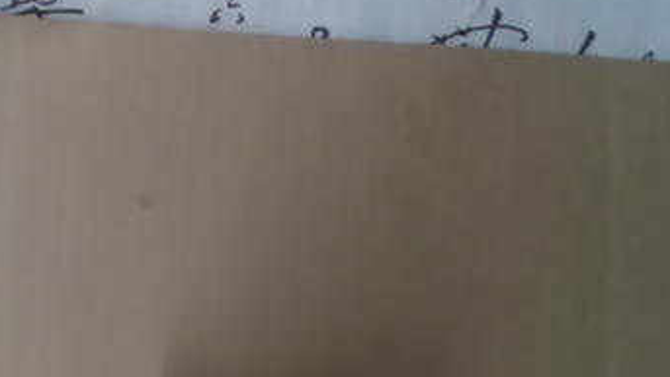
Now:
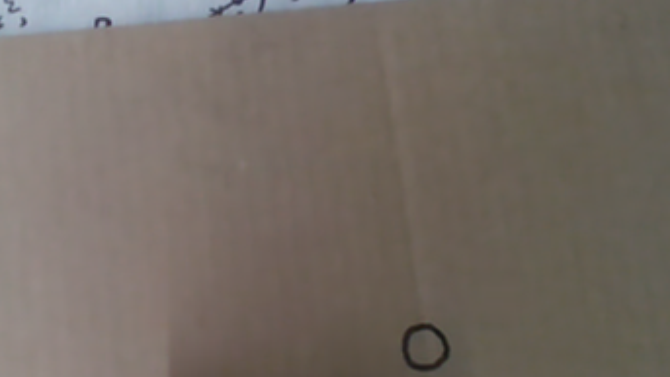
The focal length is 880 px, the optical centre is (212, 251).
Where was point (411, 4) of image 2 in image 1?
[645, 67]
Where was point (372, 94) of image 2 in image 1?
[589, 154]
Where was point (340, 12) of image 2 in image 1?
[570, 62]
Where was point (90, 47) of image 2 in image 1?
[308, 56]
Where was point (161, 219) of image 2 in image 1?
[350, 246]
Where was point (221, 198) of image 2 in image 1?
[415, 234]
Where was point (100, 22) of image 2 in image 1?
[317, 31]
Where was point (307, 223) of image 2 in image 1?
[500, 276]
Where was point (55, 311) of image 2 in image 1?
[229, 320]
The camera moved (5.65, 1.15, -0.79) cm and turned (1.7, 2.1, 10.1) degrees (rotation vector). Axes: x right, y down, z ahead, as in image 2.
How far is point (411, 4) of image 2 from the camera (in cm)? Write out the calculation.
Match in image 1: (645, 67)
Lens distortion: small
Without the rotation = (645, 67) rotated by (-1.7, -2.1, -10.1) degrees = (567, 28)
Parallax in x = 567 - 411 = 156 px
Pixels from centre = 567 - 212 = 355 px
Depth = (focal length × move right - pixels from centre × move ahead) / parallax = (880 × 5.65 - 355 × (-0.79)) / 156 = (4972 - (-280.45)) / 156 = 5252.45 / 156 = 33.7 cm
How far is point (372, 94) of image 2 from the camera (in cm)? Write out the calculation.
Match in image 1: (589, 154)
Lens distortion: small
Without the rotation = (589, 154) rotated by (-1.7, -2.1, -10.1) degrees = (530, 121)
Parallax in x = 530 - 372 = 158 px
Pixels from centre = 530 - 212 = 318 px
Depth = (focal length × move right - pixels from centre × move ahead) / parallax = (880 × 5.65 - 318 × (-0.79)) / 158 = (4972 - (-251.22)) / 158 = 5223.22 / 158 = 33.1 cm
